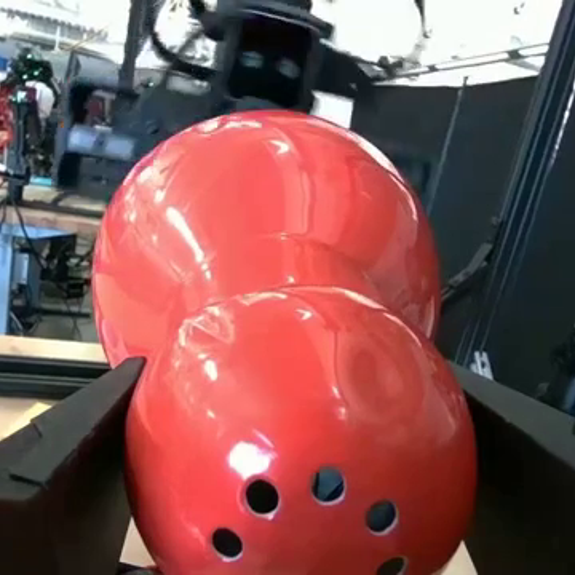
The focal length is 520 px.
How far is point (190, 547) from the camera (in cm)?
6.9
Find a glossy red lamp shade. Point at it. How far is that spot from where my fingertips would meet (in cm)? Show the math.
Where the fingertips would meet: pixel (294, 381), depth ≈ 11.0 cm
Glossy red lamp shade: pixel (265, 202), depth ≈ 10.9 cm
Forward = object depth - fingertip depth = 10.9 - 11.0 = -0.1 cm
Right of the fingertips ≈ -0.6 cm
Down from the fingertips ≈ -3.8 cm
Total distance = sqrt(forward^2 + right^2 + down^2) = sqrt((-0.1)^2 + (-0.6)^2 + (-3.8)^2) = 3.8 cm
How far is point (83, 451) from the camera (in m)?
0.069
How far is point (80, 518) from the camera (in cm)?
6.8
